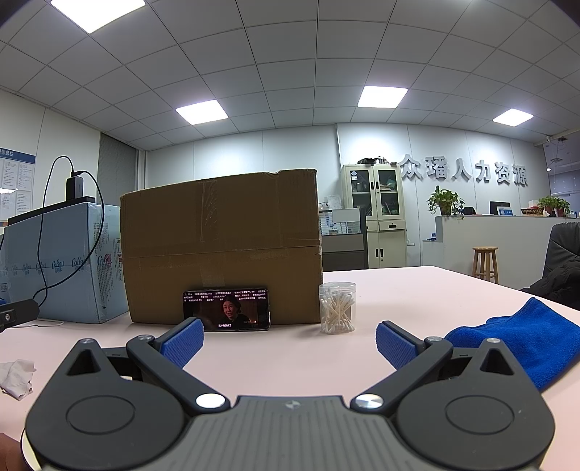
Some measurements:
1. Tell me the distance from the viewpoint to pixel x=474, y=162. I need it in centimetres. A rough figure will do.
It's roughly 384 centimetres from the lens.
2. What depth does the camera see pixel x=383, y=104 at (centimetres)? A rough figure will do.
318 centimetres.
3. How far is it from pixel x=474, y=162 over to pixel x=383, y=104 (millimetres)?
About 2167 millimetres.
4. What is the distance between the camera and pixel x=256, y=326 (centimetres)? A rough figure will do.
I'd say 47 centimetres.
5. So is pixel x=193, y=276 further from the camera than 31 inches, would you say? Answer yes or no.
No.
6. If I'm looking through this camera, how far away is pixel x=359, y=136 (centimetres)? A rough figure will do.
Depth: 399 centimetres.
